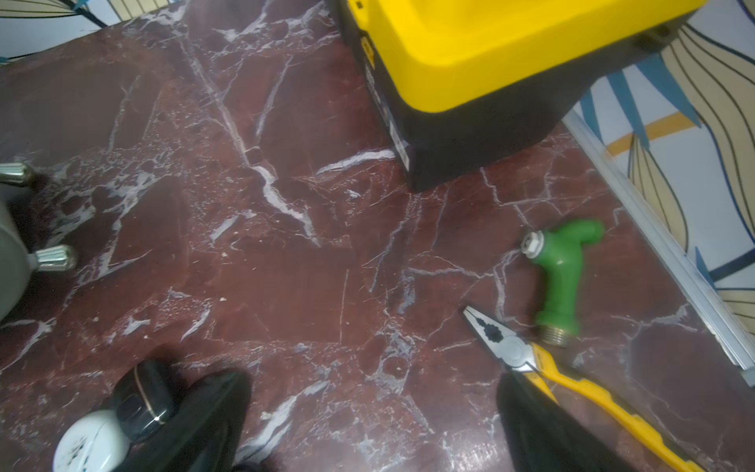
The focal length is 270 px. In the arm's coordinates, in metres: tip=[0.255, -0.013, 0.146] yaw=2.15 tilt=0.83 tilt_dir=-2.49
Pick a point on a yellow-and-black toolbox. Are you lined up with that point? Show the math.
Yellow-and-black toolbox: at (478, 71)
Where the gripper would land if lowered straight down: (384, 359)
Error right in the picture ≈ 0.048 m
Error up in the picture ≈ 0.117 m
Picture right, in the arm's axes = (cos(yaw), sin(yaw)) = (cos(2.15), sin(2.15)) = (-0.547, 0.837)
Picture up, in the arm's axes = (-sin(yaw), cos(yaw)) = (-0.837, -0.547)
Move = error right · picture right + error up · picture up = 0.048 · (-0.547, 0.837) + 0.117 · (-0.837, -0.547) = (-0.124, -0.024) m
New position = tip + move = (0.255, -0.013) + (-0.124, -0.024) = (0.131, -0.037) m
Distance to move = √((-0.124)² + (-0.024)²) = 0.126 m
Lined up (within 0.02 m)? 0.126 ≥ 0.02, so no
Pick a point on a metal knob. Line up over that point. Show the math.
Metal knob: at (61, 259)
Where the gripper would land if lowered straight down: (384, 359)
Error right in the picture ≈ -0.308 m
Error up in the picture ≈ 0.077 m
Picture right, in the arm's axes = (cos(yaw), sin(yaw)) = (cos(2.15), sin(2.15)) = (-0.547, 0.837)
Picture up, in the arm's axes = (-sin(yaw), cos(yaw)) = (-0.837, -0.547)
Move = error right · picture right + error up · picture up = -0.308 · (-0.547, 0.837) + 0.077 · (-0.837, -0.547) = (0.104, -0.300) m
New position = tip + move = (0.255, -0.013) + (0.104, -0.300) = (0.359, -0.313) m
Distance to move = √(0.104² + (-0.300)²) = 0.318 m
Lined up before the move (within 0.02 m)? 0.318 ≥ 0.02, so no
